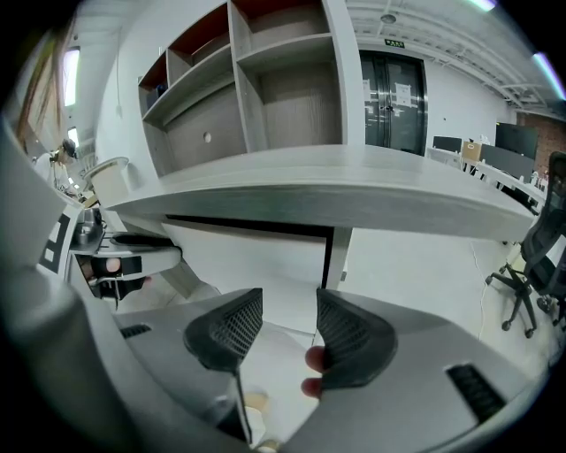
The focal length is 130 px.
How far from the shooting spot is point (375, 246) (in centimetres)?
88.6

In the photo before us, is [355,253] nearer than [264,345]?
No

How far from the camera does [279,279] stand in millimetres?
113

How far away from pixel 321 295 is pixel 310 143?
0.431 meters

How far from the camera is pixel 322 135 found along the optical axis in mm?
363

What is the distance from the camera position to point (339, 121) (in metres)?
0.294

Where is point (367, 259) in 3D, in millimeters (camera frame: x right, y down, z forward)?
(541, 226, 804)

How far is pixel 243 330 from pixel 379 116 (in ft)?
11.259

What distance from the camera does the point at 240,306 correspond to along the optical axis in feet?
0.253

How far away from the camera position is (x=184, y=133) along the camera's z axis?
0.480m

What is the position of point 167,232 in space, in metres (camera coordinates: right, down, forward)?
(-0.145, 0.008, 0.132)

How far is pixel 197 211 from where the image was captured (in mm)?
90

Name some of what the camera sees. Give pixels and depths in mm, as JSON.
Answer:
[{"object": "white panel", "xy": [257, 257], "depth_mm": 107}]

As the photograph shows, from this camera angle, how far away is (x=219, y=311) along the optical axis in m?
0.066

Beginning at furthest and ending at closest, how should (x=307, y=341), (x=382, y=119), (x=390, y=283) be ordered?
(x=382, y=119), (x=390, y=283), (x=307, y=341)

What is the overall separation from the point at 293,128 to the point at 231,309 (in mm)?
479

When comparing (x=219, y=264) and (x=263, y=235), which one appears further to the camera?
(x=219, y=264)

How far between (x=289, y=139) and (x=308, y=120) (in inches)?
3.32
